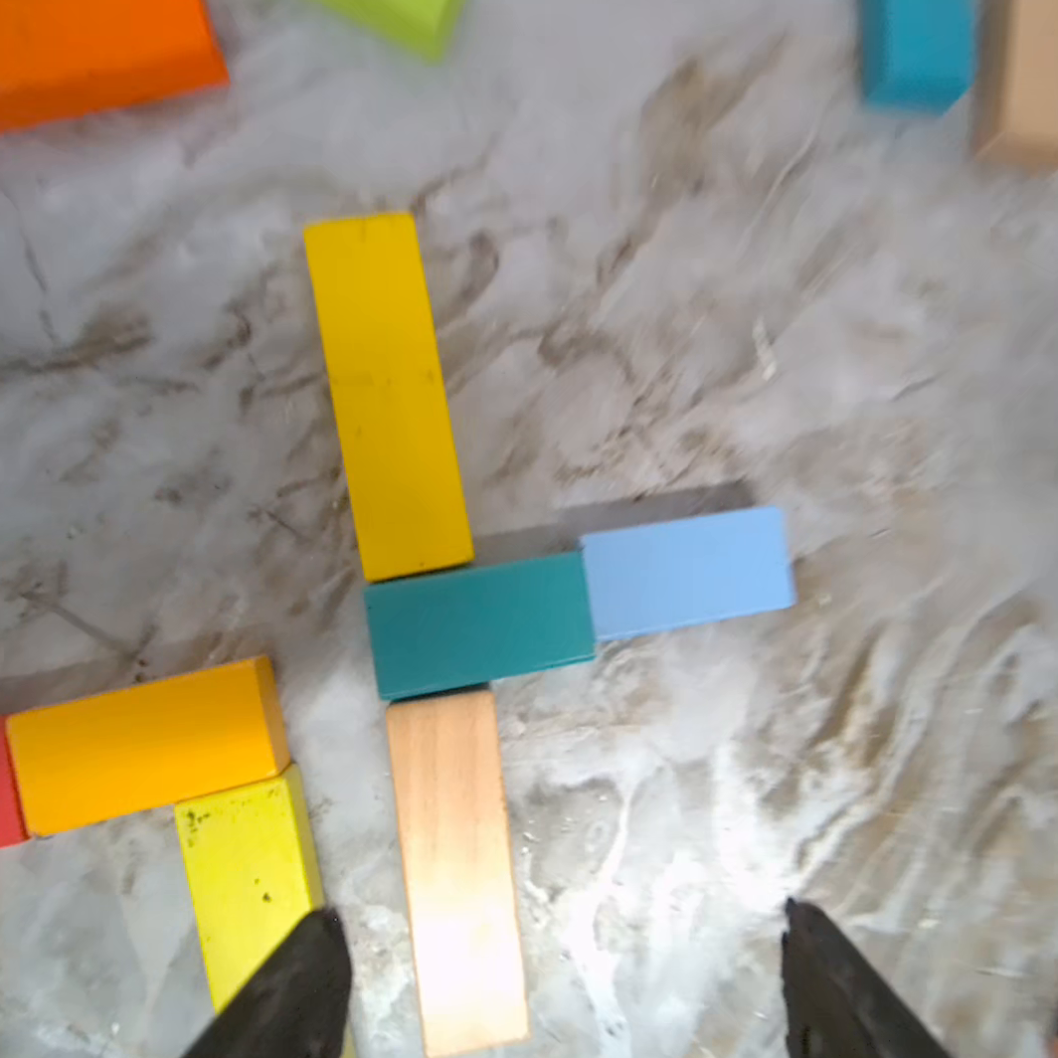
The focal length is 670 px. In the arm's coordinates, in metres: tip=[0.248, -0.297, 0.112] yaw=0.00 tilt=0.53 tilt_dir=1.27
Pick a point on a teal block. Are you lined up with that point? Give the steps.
Teal block: at (480, 621)
Where the gripper would land: (509, 773)
Offset right in the image ~ -0.008 m
Offset up in the image ~ 0.039 m
Image right, in the arm's axes = (cos(yaw), sin(yaw)) = (cos(0.00), sin(0.00)) = (1.000, 0.000)
Image up, in the arm's axes = (-sin(yaw), cos(yaw)) = (0.000, 1.000)
Move = offset right * image right + offset up * image up = -0.008 * (1.000, 0.000) + 0.039 * (0.000, 1.000) = (-0.008, 0.039) m
New position = tip + move = (0.248, -0.297) + (-0.008, 0.039) = (0.240, -0.258) m
Distance to move = sqrt((-0.008)**2 + 0.039**2) = 0.040 m
Lined up (within 0.02 m)? 0.040 >= 0.02, so no
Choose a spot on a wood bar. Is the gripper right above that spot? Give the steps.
Wood bar: at (459, 869)
Where the gripper would land: (509, 773)
Offset right in the image ~ -0.013 m
Offset up in the image ~ -0.023 m
Image right, in the arm's axes = (cos(yaw), sin(yaw)) = (cos(0.00), sin(0.00)) = (1.000, 0.000)
Image up, in the arm's axes = (-sin(yaw), cos(yaw)) = (0.000, 1.000)
Move = offset right * image right + offset up * image up = -0.013 * (1.000, 0.000) + (-0.023) * (0.000, 1.000) = (-0.013, -0.023) m
New position = tip + move = (0.248, -0.297) + (-0.013, -0.023) = (0.235, -0.320) m
Distance to move = sqrt((-0.013)**2 + (-0.023)**2) = 0.026 m
Lined up (within 0.02 m)? 0.026 >= 0.02, so no
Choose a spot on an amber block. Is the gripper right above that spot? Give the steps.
Amber block: at (149, 746)
Where the gripper would land: (509, 773)
Offset right in the image ~ -0.091 m
Offset up in the image ~ 0.011 m
Image right, in the arm's axes = (cos(yaw), sin(yaw)) = (cos(0.00), sin(0.00)) = (1.000, 0.000)
Image up, in the arm's axes = (-sin(yaw), cos(yaw)) = (0.000, 1.000)
Move = offset right * image right + offset up * image up = -0.091 * (1.000, 0.000) + 0.011 * (0.000, 1.000) = (-0.091, 0.011) m
New position = tip + move = (0.248, -0.297) + (-0.091, 0.011) = (0.157, -0.286) m
Distance to move = sqrt((-0.091)**2 + 0.011**2) = 0.092 m
Lined up (within 0.02 m)? 0.092 >= 0.02, so no
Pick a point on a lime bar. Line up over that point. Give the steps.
Lime bar: at (247, 890)
Where the gripper would land: (509, 773)
Offset right in the image ~ -0.067 m
Offset up in the image ~ -0.025 m
Image right, in the arm's axes = (cos(yaw), sin(yaw)) = (cos(0.00), sin(0.00)) = (1.000, 0.000)
Image up, in the arm's axes = (-sin(yaw), cos(yaw)) = (0.000, 1.000)
Move = offset right * image right + offset up * image up = -0.067 * (1.000, 0.000) + (-0.025) * (0.000, 1.000) = (-0.067, -0.025) m
New position = tip + move = (0.248, -0.297) + (-0.067, -0.025) = (0.181, -0.322) m
Distance to move = sqrt((-0.067)**2 + (-0.025)**2) = 0.072 m
Lined up to begin with (within 0.02 m)? 0.072 >= 0.02, so no
